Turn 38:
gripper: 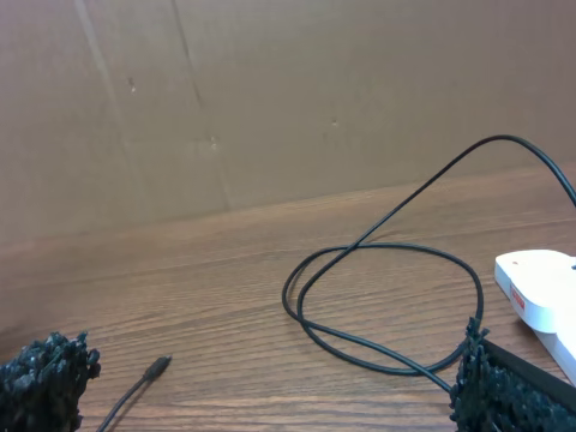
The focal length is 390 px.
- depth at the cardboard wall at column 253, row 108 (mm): 589
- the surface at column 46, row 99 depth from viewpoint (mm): 606
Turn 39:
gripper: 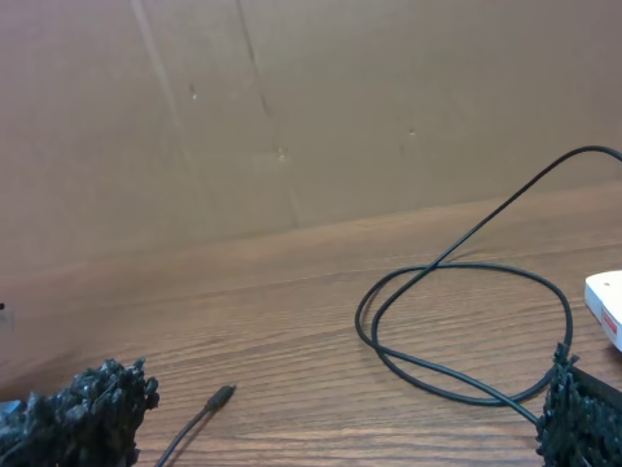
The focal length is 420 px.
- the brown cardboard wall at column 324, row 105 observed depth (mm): 584
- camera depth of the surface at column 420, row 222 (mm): 580
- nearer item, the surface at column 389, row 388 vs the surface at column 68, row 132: surface at column 389, row 388
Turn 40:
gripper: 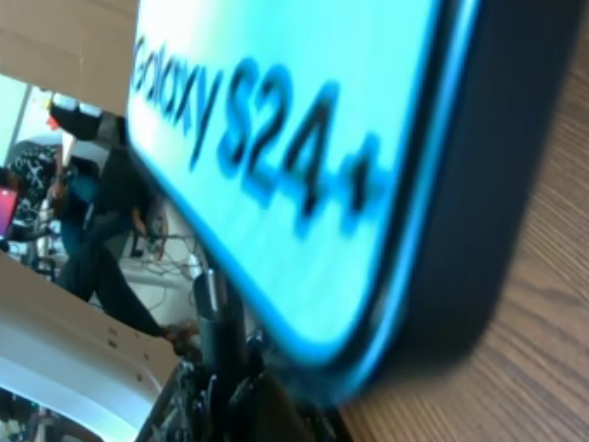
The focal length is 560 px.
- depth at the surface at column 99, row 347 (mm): 326
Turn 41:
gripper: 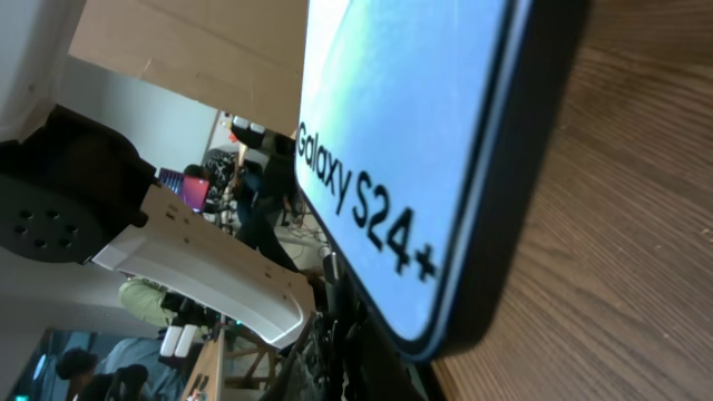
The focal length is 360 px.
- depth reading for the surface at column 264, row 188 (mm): 2836
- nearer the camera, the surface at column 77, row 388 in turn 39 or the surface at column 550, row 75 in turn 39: surface at column 77, row 388 in turn 39
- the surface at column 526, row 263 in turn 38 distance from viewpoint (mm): 351
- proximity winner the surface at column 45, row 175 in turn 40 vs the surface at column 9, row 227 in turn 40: surface at column 9, row 227 in turn 40
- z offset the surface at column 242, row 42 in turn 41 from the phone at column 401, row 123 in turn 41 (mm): 676
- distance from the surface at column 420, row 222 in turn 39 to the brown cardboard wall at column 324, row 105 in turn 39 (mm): 210
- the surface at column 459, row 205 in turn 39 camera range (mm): 596
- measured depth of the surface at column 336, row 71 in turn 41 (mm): 70
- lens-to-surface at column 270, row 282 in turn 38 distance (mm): 451
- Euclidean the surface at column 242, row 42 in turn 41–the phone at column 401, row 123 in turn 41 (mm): 776
